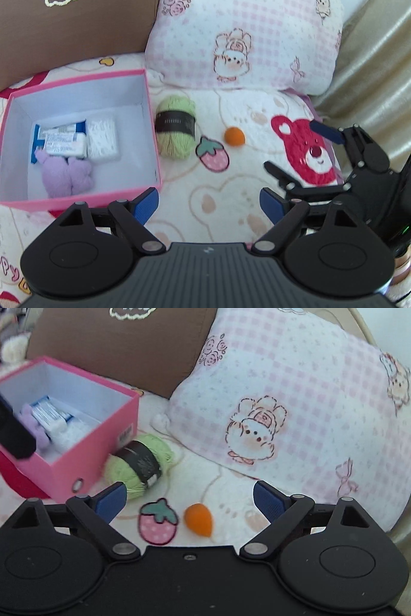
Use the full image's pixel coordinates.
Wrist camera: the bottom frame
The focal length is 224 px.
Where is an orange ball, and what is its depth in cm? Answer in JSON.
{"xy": [198, 519], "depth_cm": 29.1}
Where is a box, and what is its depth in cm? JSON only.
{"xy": [96, 448], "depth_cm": 28.3}
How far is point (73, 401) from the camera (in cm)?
41.8
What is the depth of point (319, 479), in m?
0.35
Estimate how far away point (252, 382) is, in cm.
38.3
